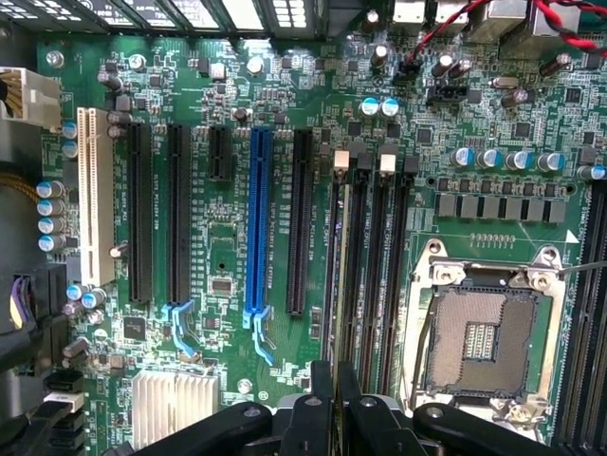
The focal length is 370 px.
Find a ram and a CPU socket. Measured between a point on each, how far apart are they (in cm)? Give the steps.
Ram: at (338, 284), depth ≈ 19.2 cm
CPU socket: at (480, 333), depth ≈ 19.0 cm
Gap across the image ≈ 7.7 cm
Depth gap = 19.2 - 19.0 = 0.2 cm
Total distance = √(gap across the image² + depth gap²) = √(7.7² + 0.2²) = 7.7 cm
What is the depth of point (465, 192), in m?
0.182
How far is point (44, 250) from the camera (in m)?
0.197
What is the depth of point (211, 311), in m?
0.199
